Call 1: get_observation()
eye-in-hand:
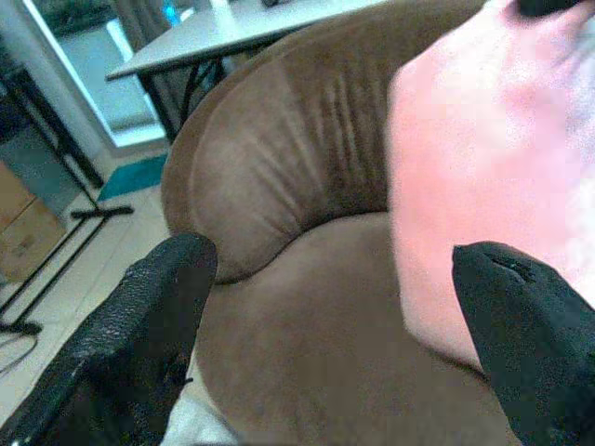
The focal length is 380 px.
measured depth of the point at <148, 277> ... 73 mm
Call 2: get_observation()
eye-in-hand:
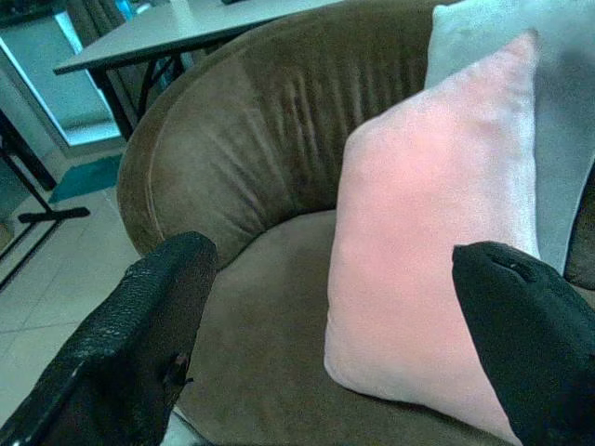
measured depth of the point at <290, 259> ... 705 mm
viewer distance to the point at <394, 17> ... 666 mm
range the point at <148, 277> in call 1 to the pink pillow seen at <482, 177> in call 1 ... 373 mm
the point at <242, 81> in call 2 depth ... 714 mm
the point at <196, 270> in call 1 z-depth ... 85 mm
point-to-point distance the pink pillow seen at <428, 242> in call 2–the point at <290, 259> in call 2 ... 344 mm
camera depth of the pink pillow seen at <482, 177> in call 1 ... 375 mm
